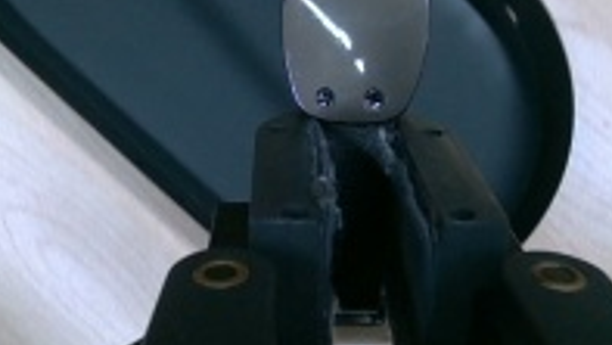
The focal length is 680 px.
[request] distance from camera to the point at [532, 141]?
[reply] 0.287 m
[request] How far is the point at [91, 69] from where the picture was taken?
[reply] 0.282 m
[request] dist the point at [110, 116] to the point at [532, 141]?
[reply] 0.178 m
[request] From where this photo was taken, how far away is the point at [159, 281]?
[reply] 0.283 m
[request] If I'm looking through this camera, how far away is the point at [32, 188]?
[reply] 0.283 m
